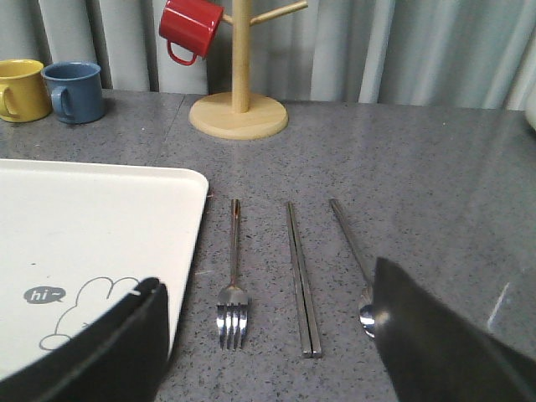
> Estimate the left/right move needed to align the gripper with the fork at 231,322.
Left by 1.2 inches.
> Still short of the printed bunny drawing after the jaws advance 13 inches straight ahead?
No.
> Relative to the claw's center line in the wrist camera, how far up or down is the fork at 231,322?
Down by 5.4 inches.
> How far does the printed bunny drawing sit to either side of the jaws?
Left by 5.5 inches.
